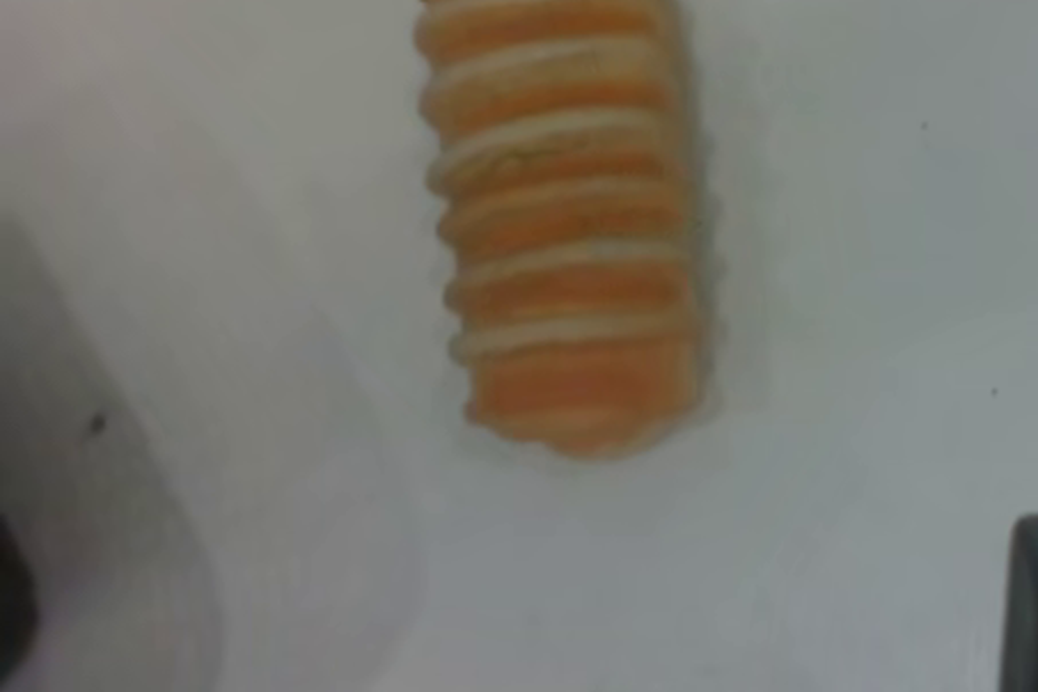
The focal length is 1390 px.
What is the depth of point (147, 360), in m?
0.380
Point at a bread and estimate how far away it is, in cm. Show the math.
Position in the image: (546, 30)
Edges: (430, 171), (683, 146)
Apparent size = sqrt((683 - 430)**2 + (171 - 146)**2) = 254 px
Real size ~ 6.0 cm
Distance = focal length * real size / apparent size = 1390 * 6.0 / 254 = 32.8 cm
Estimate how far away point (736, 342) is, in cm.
33.4
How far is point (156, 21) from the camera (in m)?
0.403
